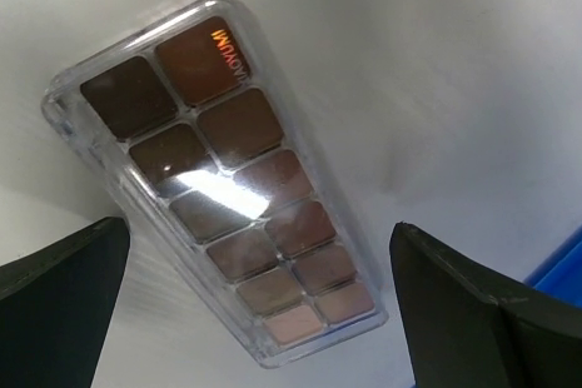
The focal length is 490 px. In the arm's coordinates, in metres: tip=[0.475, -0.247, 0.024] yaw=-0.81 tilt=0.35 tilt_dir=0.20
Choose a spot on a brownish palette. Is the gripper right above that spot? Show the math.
Brownish palette: at (232, 177)
Where the gripper would land: (253, 222)
Error right in the image: about -0.006 m
Error up in the image: about 0.017 m
Image right, in the arm's axes = (cos(yaw), sin(yaw)) = (cos(-0.81), sin(-0.81)) = (0.689, -0.724)
Image up, in the arm's axes = (-sin(yaw), cos(yaw)) = (0.724, 0.689)
Move = error right * image right + error up * image up = -0.006 * (0.689, -0.724) + 0.017 * (0.724, 0.689) = (0.008, 0.016) m
New position = tip + move = (0.475, -0.247) + (0.008, 0.016) = (0.483, -0.231) m
Distance to move = sqrt(0.008^2 + 0.016^2) = 0.018 m
Lined up (within 0.02 m)? 0.018 < 0.02, so yes
